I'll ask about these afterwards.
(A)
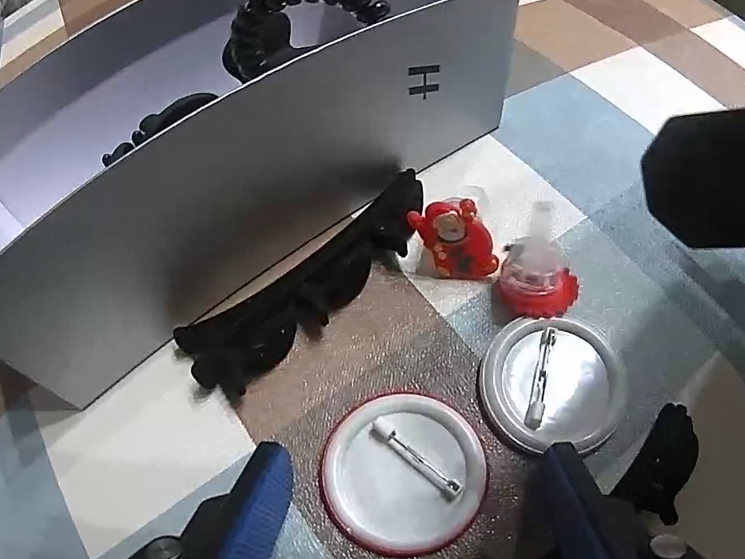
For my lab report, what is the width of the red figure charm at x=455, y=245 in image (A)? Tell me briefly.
About 0.020 m.
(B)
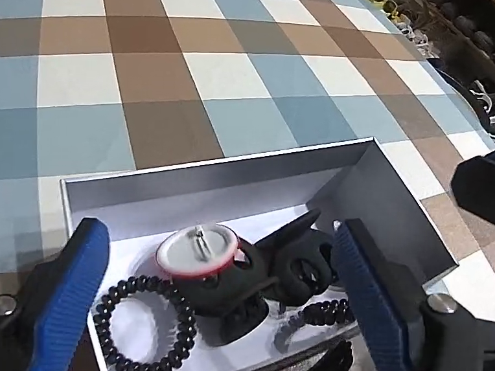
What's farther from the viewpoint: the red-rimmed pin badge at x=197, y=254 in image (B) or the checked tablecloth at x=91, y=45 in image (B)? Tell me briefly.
I think the checked tablecloth.
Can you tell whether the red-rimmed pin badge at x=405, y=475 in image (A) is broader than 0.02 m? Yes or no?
yes
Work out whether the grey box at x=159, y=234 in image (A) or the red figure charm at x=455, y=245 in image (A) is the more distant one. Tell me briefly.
The red figure charm, it's more distant.
